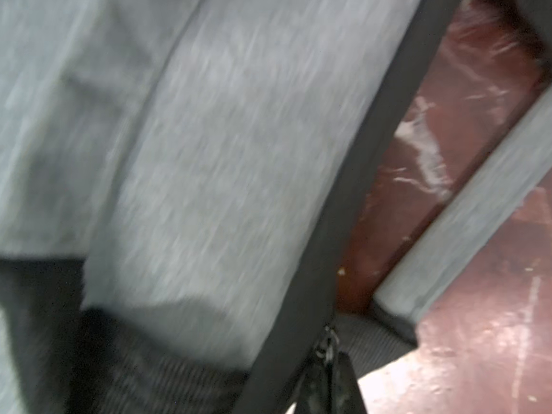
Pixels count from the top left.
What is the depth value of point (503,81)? 103 mm
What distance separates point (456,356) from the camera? 121 mm
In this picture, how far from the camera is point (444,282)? 118 mm
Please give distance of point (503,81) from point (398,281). 79 mm
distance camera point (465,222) 113 mm
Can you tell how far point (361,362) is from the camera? 123 mm
